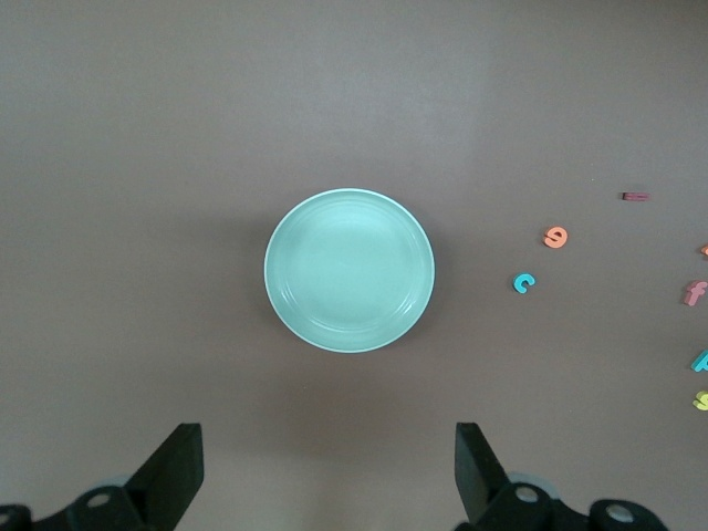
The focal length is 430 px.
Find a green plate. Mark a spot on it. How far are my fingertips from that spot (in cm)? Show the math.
Where the fingertips would meet: at (330, 432), depth: about 16.4 cm
Green plate: at (350, 268), depth: about 51.7 cm
Ahead = object depth - fingertip depth = 51.7 - 16.4 = 35.3 cm
Right of the fingertips: about 0.2 cm
Down from the fingertips: about -6.5 cm
Total distance = sqrt(ahead^2 + right^2 + down^2) = sqrt(35.3^2 + 0.2^2 + (-6.5)^2) = 35.9 cm
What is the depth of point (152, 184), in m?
0.496
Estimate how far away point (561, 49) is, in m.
0.463
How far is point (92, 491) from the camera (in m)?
0.105
